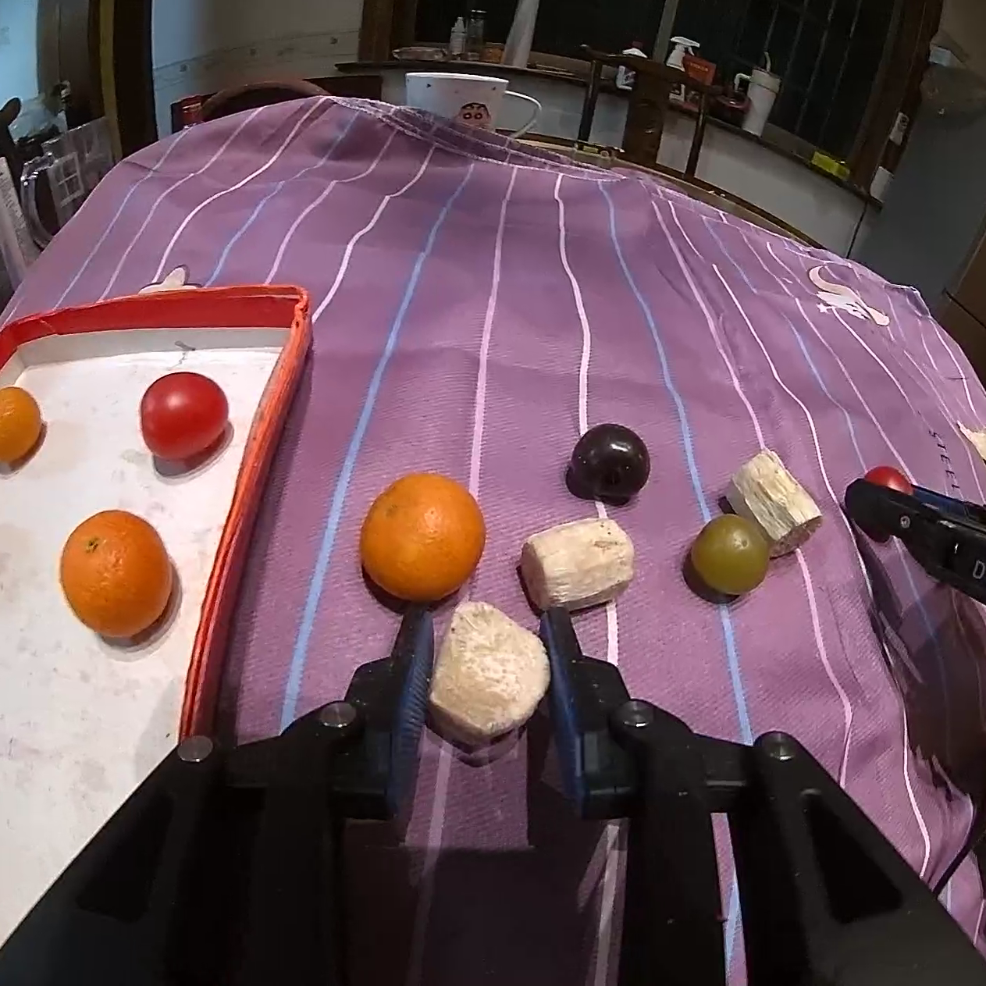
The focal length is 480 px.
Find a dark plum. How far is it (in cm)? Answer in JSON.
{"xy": [610, 461], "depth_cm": 15.5}
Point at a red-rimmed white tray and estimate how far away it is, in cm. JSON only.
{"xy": [255, 456], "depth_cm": 12.2}
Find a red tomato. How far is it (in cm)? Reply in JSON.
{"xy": [185, 414], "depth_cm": 13.6}
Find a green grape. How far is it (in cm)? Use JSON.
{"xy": [729, 555], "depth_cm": 13.7}
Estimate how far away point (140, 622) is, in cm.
10.3
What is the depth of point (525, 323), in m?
0.221
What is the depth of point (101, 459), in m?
0.146
